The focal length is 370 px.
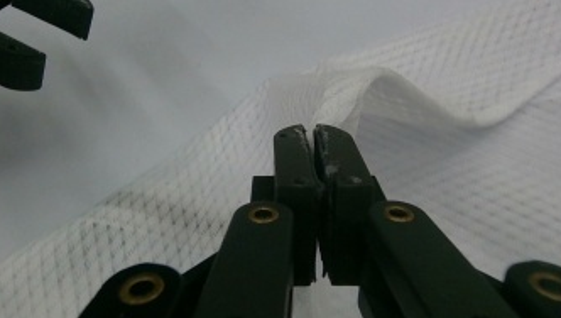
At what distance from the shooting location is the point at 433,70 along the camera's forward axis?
0.21 metres

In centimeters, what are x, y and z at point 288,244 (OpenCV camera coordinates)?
(0.1, 1.5, 6.3)

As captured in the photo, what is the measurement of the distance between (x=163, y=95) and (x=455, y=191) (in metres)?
0.20

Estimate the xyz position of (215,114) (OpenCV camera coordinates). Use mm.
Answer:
(-43, -30, 243)

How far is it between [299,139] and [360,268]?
0.04 metres

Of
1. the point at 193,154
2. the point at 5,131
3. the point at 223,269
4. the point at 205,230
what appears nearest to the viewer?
the point at 223,269

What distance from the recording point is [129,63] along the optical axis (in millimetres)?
287

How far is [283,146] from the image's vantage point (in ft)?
0.31

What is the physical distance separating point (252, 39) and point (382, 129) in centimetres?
12.5

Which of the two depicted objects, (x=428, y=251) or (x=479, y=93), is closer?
(x=428, y=251)

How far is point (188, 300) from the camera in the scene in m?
0.06

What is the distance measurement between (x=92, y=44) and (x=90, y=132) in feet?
0.30

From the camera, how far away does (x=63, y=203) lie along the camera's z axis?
0.24 metres

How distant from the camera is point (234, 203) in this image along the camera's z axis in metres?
0.20

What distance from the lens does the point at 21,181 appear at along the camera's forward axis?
0.26 m

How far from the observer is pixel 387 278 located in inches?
2.49

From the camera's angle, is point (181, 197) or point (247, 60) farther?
point (247, 60)
